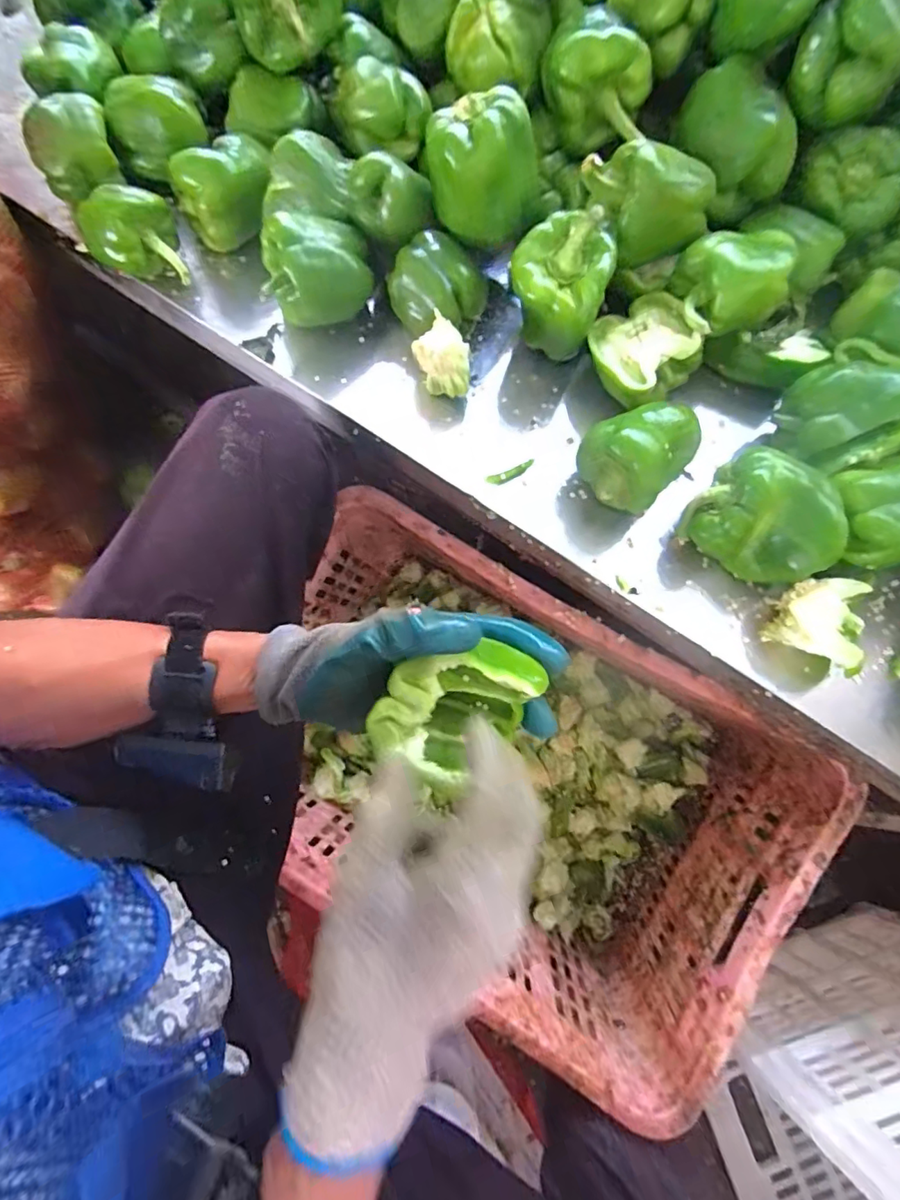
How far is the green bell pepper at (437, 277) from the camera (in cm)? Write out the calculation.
Edges: (423, 231), (423, 334)
Physical span ~ 8.9 cm
Span in pixels = 334 - 231 = 103 px
Focal length ~ 540 px
Depth = focal length * physical span / span in pixels = 540 * 8.9 / 103 = 46.7 cm
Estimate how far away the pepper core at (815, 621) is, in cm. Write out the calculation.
Edges: (760, 629), (864, 628)
Physical span ~ 7.6 cm
Span in pixels = sqrt((864 - 760)**2 + (629 - 628)**2) = 104 px
Depth = focal length * physical span / span in pixels = 540 * 7.6 / 104 = 39.5 cm
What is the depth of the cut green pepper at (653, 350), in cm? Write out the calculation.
Edges: (598, 378), (698, 324)
Physical span ~ 9.3 cm
Span in pixels = sqrt((698 - 598)**2 + (378 - 324)**2) = 114 px
Depth = focal length * physical span / span in pixels = 540 * 9.3 / 114 = 44.1 cm
